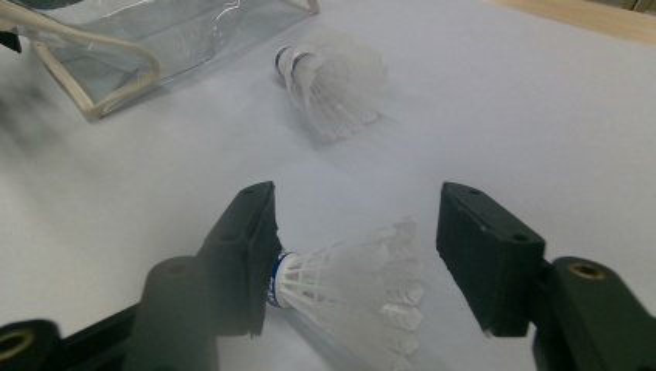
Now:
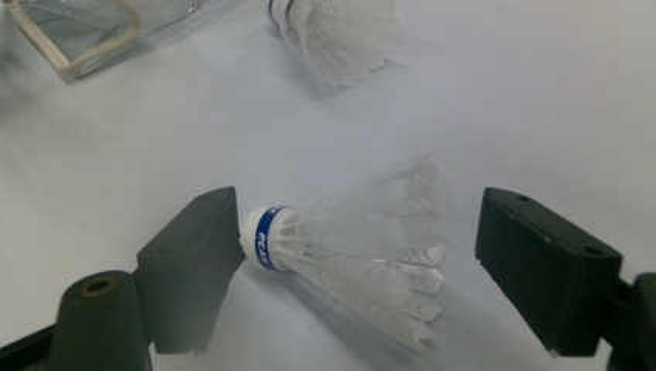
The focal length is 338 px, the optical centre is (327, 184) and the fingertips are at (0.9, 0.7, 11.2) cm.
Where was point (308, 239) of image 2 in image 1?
[309, 284]
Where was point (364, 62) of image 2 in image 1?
[359, 116]
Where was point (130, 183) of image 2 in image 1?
[149, 220]
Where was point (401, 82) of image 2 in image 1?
[390, 135]
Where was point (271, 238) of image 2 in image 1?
[278, 281]
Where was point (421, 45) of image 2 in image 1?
[410, 101]
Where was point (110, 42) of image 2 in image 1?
[131, 86]
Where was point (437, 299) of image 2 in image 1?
[415, 335]
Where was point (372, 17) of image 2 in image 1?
[367, 77]
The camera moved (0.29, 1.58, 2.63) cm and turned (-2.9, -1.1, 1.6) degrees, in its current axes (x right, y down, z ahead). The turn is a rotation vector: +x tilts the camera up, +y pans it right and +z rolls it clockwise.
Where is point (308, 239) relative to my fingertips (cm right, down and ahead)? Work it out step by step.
Match in image 1: (309, 284)
Lens distortion: small
Without the rotation = (309, 284) rotated by (2.9, 1.1, -1.6) degrees = (318, 266)
Parallax in y = 266 − 239 = 27 px
Pixels from centre = 266 − 184 = 82 px
Depth = (focal length × move down − pixels from centre × move ahead) ÷ parallax = (338 × 1.58 − 82 × 2.63) ÷ 27 = (534.04 − 215.66) ÷ 27 = 318.38 ÷ 27 = 11.8 cm
Right of the camera = (x − centre x) × depth ÷ focal length = (308 − 327) × 11.8 ÷ 338 = -0.7 cm
Down from the camera = (y − centre y) × depth ÷ focal length = (239 − 184) × 11.8 ÷ 338 = 1.9 cm
Offset = (right, down, depth) − fingertips = (-0.7, 1.9, 11.8) − (0.9, 0.7, 11.2) = (-1.6, 1.2, 0.6) cm
Would the fingertips close on that exact spot? maybe
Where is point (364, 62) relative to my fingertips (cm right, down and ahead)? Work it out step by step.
Match in image 1: (359, 116)
Lens distortion: small
Without the rotation = (359, 116) rotated by (2.9, 1.1, -1.6) degrees = (364, 97)
Parallax in y = 97 − 62 = 35 px
Pixels from centre = 97 − 184 = -87 px
Depth = (focal length × move down − pixels from centre × move ahead) ÷ parallax = (338 × 1.58 − (-87) × 2.63) ÷ 35 = (534.04 − (-228.81)) ÷ 35 = 762.85 ÷ 35 = 21.8 cm
Right of the camera = (x − centre x) × depth ÷ focal length = (364 − 327) × 21.8 ÷ 338 = 2.4 cm
Down from the camera = (y − centre y) × depth ÷ focal length = (62 − 184) × 21.8 ÷ 338 = -7.9 cm
Offset = (right, down, depth) − fingertips = (2.4, -7.9, 21.8) − (0.9, 0.7, 11.2) = (1.5, -8.6, 10.6) cm
Would the fingertips close on that exact spot? no
